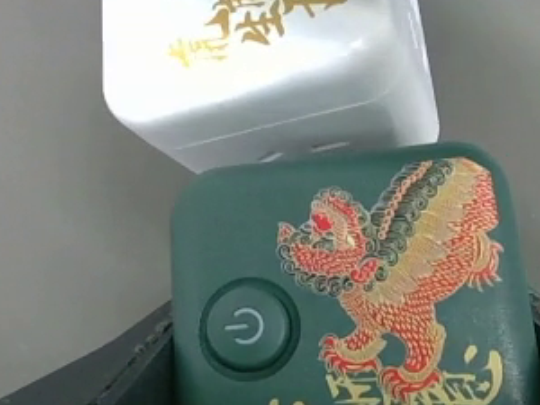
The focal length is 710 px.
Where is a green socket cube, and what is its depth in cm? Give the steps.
Pixel: (357, 324)
Edge pixels: (175, 352), (529, 312)
Apparent size = sqrt((529 - 175)^2 + (352 - 312)^2) = 356 px
True size ≈ 5.5 cm
Depth = focal length * true size / apparent size = 710 * 5.5 / 356 = 11.0 cm
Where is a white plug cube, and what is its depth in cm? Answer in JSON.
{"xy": [294, 71], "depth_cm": 12.4}
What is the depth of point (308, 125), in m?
0.138
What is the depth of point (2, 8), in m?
0.226
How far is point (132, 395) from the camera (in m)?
0.095
